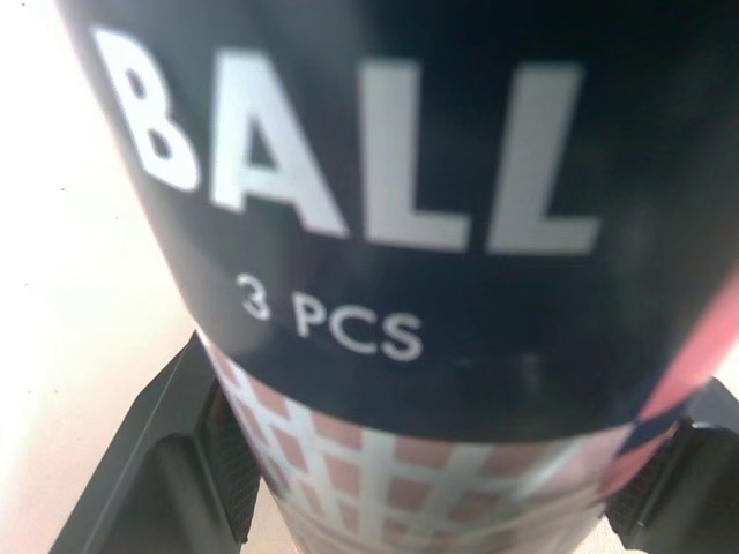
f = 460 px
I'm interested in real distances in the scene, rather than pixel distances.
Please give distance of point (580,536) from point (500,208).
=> 0.052 m
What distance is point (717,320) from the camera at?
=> 0.061 m
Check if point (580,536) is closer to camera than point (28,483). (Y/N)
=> Y
